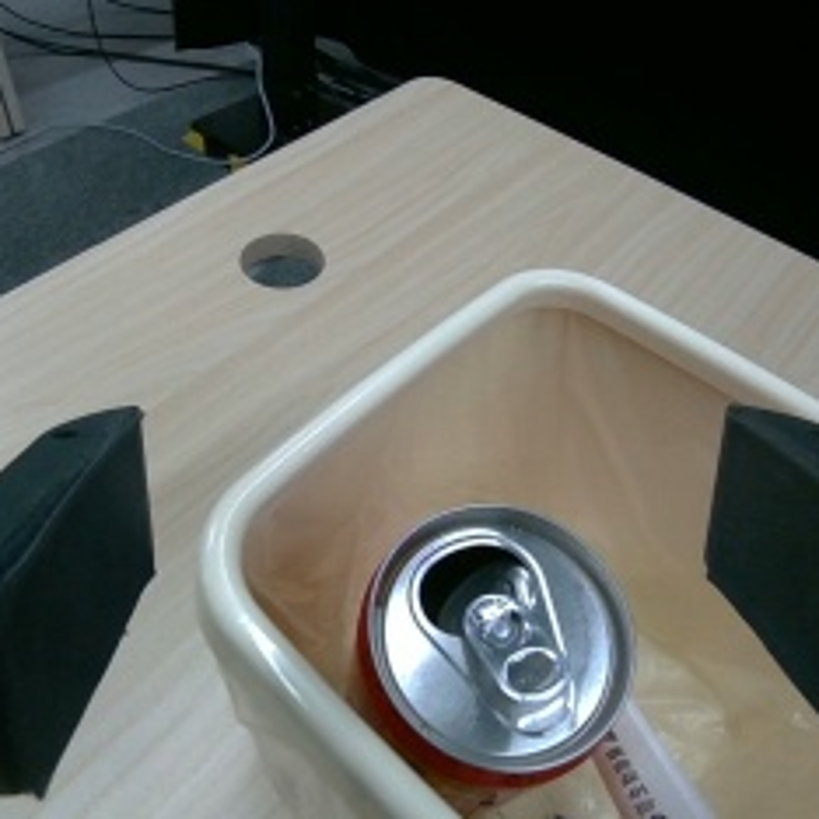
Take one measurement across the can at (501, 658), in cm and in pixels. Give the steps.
Actual size ≈ 5.3 cm
Edge pixels: (393, 551), (589, 746)
Size in the image = √((589 − 393)² + (746 − 551)²) = 276 px
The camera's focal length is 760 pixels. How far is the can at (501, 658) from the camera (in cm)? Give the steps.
Depth = focal length × actual size ÷ size in the image = 760 × 5.3 ÷ 276 = 14.6 cm
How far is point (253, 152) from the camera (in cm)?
159.7
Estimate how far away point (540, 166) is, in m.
0.539
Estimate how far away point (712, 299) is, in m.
0.461
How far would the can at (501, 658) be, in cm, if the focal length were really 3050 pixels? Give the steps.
Depth = focal length × actual size ÷ size in the image = 3050 × 5.3 ÷ 276 = 58.6 cm
